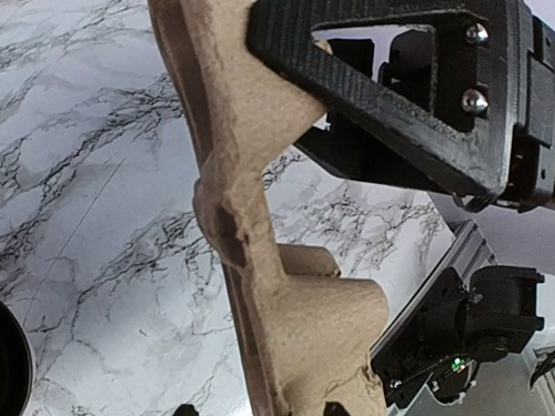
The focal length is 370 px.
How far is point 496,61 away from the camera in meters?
0.088

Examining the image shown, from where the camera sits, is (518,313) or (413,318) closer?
(518,313)

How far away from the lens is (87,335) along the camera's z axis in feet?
0.838

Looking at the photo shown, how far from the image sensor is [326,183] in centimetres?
42.3

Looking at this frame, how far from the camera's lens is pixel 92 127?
12.74 inches

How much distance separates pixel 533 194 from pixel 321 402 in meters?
0.091

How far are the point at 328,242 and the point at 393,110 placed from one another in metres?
0.309

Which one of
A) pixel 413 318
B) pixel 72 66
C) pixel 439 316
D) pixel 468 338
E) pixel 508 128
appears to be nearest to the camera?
pixel 508 128

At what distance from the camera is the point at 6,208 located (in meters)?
0.260

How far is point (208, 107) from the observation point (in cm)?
8.5

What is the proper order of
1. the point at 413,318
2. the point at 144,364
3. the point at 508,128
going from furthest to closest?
1. the point at 413,318
2. the point at 144,364
3. the point at 508,128

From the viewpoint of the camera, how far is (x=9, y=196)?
10.42 inches

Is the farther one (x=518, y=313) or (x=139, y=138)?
(x=139, y=138)

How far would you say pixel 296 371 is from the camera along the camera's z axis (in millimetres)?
94

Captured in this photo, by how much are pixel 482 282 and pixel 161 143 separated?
339 millimetres

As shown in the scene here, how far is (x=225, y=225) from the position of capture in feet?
0.294

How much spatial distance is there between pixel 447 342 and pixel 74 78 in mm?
478

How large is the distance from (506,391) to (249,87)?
0.588 metres

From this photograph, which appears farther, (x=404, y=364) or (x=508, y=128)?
(x=404, y=364)

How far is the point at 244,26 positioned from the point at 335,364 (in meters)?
0.095

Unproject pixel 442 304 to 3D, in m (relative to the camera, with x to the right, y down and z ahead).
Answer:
(0.186, 0.106, 0.385)

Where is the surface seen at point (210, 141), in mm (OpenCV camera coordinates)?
(-16, -16, 88)

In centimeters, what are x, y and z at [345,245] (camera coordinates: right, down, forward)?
(7.4, 4.0, 40.0)
